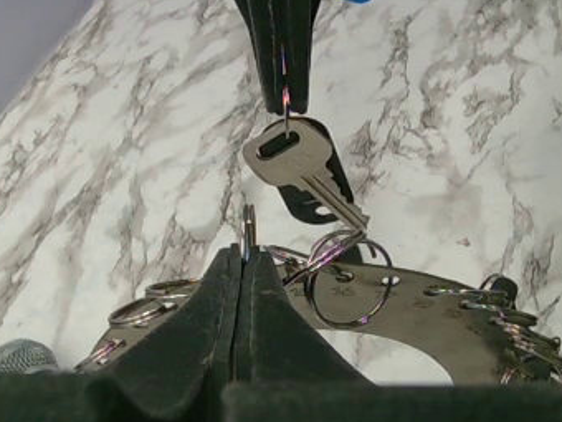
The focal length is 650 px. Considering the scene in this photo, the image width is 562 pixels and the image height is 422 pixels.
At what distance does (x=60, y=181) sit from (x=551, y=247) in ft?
1.533

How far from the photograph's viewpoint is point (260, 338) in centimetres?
9.4

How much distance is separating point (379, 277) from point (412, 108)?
1.295 ft

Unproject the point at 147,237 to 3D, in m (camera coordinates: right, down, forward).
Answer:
(-0.112, 0.022, 0.546)

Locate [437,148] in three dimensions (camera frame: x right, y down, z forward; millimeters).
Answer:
(118, -48, 488)

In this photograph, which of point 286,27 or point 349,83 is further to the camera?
point 349,83

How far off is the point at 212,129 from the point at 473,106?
241 mm

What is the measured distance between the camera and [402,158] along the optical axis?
49.5 cm

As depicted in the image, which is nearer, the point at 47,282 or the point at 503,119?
the point at 503,119

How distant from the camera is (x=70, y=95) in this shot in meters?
0.766

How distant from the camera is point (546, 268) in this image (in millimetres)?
392

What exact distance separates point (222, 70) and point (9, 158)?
10.42 inches

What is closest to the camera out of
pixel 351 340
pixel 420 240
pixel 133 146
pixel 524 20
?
pixel 351 340

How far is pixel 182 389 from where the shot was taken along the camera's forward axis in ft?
0.245

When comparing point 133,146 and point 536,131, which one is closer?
point 536,131

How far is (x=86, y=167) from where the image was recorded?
0.650 meters

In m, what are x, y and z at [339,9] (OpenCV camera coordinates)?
(0.061, -0.211, 0.668)

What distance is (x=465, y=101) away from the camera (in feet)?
1.670

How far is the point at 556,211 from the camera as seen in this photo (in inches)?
16.35

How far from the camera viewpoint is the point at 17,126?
76.6cm

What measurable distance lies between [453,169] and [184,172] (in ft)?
0.796

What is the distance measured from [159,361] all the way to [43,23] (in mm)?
886

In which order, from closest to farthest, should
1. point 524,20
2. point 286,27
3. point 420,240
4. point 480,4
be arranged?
point 286,27, point 420,240, point 524,20, point 480,4
